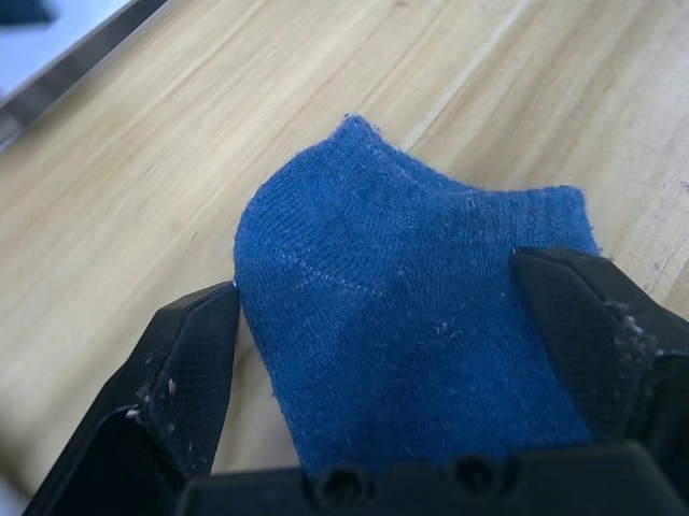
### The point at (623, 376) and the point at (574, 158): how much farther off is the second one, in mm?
Approx. 69 mm

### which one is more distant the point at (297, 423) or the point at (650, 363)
The point at (297, 423)

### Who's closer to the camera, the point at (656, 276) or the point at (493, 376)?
The point at (493, 376)

